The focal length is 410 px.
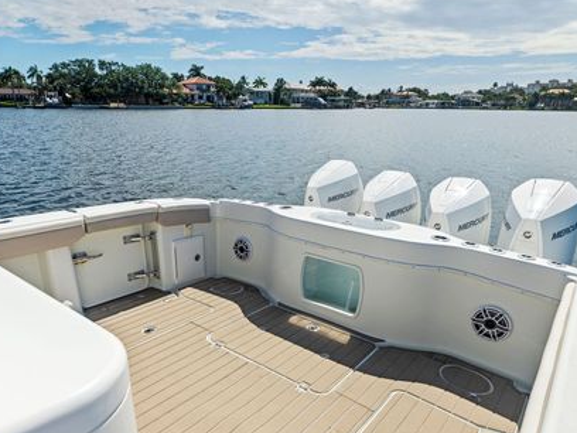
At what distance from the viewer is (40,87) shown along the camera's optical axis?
70.8 meters

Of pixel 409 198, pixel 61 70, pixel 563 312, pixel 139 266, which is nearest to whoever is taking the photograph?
pixel 563 312

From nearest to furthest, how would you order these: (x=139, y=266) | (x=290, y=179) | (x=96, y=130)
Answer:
1. (x=139, y=266)
2. (x=290, y=179)
3. (x=96, y=130)

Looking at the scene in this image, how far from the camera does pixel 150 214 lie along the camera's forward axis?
158 inches

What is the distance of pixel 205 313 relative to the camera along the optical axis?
12.7ft

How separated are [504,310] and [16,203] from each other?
1288 cm

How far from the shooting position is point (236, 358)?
10.4 feet

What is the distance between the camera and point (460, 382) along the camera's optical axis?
3033 mm

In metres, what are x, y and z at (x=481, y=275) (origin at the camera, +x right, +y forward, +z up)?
(1.46, 3.17, -0.45)

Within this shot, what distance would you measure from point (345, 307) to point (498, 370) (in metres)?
1.27

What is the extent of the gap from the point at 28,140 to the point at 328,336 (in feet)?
87.4

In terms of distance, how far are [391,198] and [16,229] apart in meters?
5.12

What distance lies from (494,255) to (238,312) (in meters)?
2.24

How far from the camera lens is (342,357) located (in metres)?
3.27

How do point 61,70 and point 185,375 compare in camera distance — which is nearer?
point 185,375

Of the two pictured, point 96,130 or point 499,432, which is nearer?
point 499,432

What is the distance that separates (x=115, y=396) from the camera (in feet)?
2.93

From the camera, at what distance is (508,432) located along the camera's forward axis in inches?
101

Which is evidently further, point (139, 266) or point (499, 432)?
point (139, 266)

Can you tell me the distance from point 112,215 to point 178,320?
114cm

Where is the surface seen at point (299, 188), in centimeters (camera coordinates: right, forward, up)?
(38, 1578, 100)

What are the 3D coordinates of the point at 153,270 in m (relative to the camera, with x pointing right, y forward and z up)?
(-1.45, 4.33, -0.59)

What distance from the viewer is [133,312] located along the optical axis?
3828 mm
